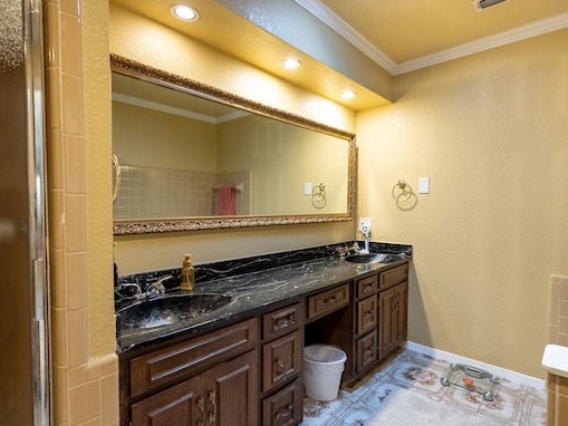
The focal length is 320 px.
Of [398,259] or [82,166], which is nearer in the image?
[82,166]

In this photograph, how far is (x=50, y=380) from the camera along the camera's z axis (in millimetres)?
787

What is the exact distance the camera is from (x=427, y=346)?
8.73ft

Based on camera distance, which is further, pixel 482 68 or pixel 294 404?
pixel 482 68

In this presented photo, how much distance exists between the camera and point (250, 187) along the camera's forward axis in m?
2.13

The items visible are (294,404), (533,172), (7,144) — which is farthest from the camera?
(533,172)

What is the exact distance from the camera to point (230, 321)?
1286 mm

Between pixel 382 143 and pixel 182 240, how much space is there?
6.44 feet

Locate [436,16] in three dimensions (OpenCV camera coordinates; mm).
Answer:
(965, -1239, 2038)

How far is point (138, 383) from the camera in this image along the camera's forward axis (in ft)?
3.39

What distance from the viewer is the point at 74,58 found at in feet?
2.63

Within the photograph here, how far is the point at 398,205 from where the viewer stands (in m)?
2.78

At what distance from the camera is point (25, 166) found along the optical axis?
0.73 meters

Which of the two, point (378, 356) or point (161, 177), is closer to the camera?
point (161, 177)

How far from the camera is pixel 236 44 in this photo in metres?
1.79

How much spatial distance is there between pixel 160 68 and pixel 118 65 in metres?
0.20

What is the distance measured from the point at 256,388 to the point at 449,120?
2335 mm

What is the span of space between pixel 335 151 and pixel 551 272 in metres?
1.79

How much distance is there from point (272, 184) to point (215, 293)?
964mm

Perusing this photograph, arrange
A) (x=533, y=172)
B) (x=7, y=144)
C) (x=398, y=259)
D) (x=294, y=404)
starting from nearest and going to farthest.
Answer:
(x=7, y=144) < (x=294, y=404) < (x=533, y=172) < (x=398, y=259)

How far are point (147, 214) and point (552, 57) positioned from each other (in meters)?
2.70

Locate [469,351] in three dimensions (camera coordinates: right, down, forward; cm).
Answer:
(145, 109, 246)

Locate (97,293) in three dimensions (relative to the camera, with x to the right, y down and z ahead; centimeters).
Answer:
(-50, 22, 87)
